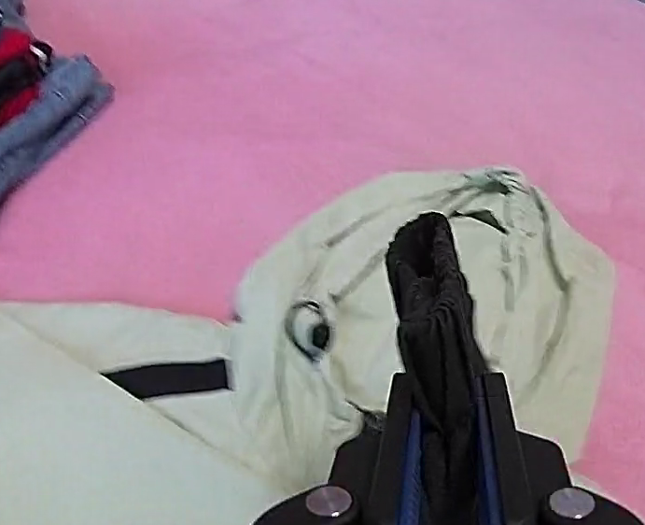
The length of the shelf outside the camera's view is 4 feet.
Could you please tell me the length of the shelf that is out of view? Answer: The shelf is 4 feet long.
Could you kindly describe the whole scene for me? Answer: A pale, hooded-looking garment with a black strip is spread across a pink surface. In front of it, a black gripper with blue inner parts grasps a bunched piece of black fabric. Some folded blue denim with red and black material sits in the upper left corner.
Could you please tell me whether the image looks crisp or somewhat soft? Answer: The image looks somewhat soft, with little fine detail.
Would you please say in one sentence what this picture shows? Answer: A black gripper holds a piece of dark fabric above a pale garment lying on a pink surface.
The point at column 488, row 191 — depth? Roughly is fine. Write numbers in words. Answer: Four hundred thirty-six millimetres
Determine whether the point at column 267, row 389 is positioned farther from the camera than the pink bed at column 347, row 35. Answer: No
